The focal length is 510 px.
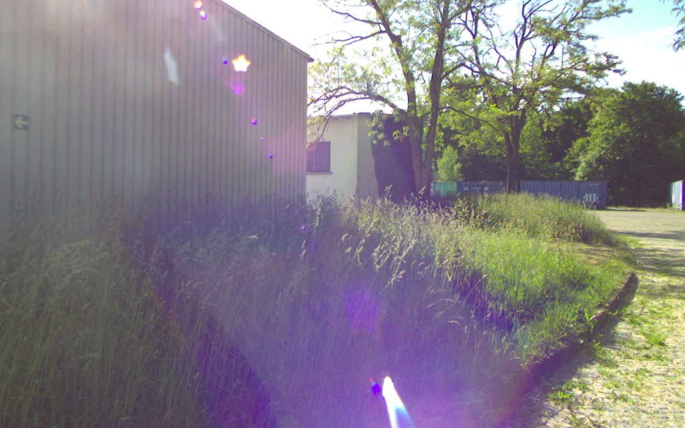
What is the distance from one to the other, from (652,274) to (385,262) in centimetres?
743

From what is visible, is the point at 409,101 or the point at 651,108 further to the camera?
the point at 651,108

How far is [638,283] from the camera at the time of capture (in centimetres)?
1001

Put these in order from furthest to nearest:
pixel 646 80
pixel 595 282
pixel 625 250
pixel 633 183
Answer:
pixel 633 183 > pixel 646 80 > pixel 625 250 > pixel 595 282

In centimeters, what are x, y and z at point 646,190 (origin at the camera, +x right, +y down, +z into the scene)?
(3379, -270, 6199)

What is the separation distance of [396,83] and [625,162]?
50.6m

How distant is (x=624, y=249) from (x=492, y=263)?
10.2 meters

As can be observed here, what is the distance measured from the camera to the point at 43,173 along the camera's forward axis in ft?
20.1

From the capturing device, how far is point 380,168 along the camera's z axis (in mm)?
24152

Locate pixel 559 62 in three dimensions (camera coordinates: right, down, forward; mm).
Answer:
(9224, -6273, 22993)

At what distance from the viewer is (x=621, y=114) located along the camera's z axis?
201ft

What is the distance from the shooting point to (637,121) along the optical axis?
61726 mm

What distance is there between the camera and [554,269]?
7109 millimetres

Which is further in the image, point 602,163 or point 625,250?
point 602,163

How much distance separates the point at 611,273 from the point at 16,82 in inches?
370

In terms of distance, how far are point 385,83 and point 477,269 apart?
45.0 feet

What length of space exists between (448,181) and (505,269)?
49633mm

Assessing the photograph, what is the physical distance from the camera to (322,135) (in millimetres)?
22815

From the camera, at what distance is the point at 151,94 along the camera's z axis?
763 cm

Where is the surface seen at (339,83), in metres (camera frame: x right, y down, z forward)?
(-0.14, -4.48, 18.21)

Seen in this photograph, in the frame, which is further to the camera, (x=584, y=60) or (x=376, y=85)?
(x=584, y=60)

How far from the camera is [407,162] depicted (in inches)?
1060

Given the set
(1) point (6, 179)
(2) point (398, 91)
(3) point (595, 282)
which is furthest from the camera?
(2) point (398, 91)
